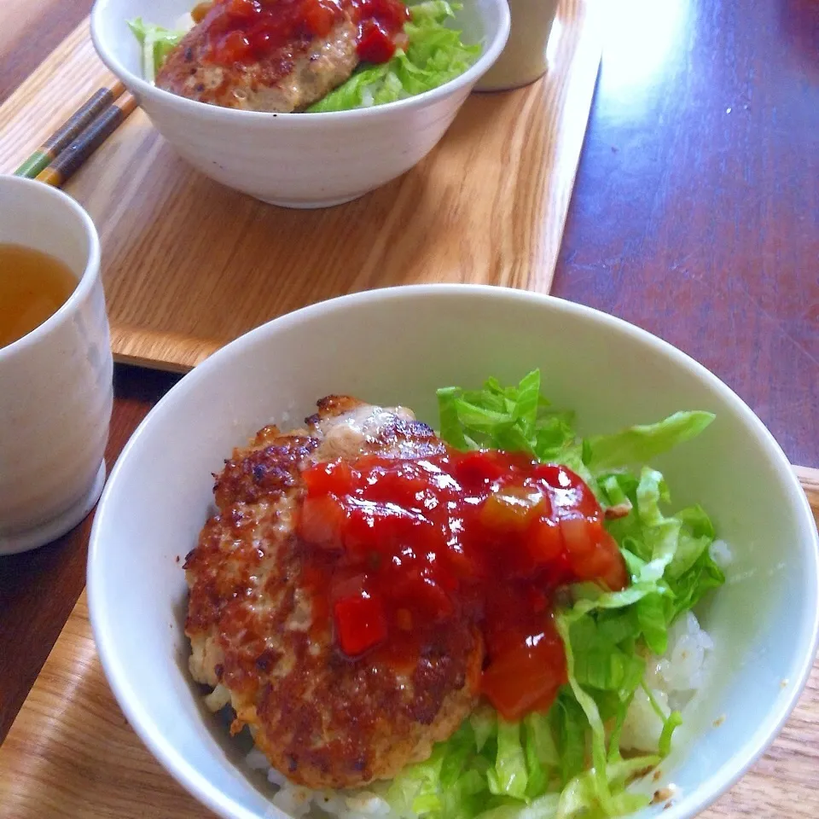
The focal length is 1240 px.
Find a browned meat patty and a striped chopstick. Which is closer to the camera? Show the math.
Browned meat patty: at (281, 622), depth ~ 30.2 cm
Striped chopstick: at (69, 130), depth ~ 47.2 cm
Compare the depths: 30.2 < 47.2
Closer to the camera: browned meat patty
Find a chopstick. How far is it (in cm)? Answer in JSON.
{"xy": [78, 136], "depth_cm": 47.1}
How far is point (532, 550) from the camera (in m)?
0.302
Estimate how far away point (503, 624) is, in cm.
30.4
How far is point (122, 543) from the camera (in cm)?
30.4
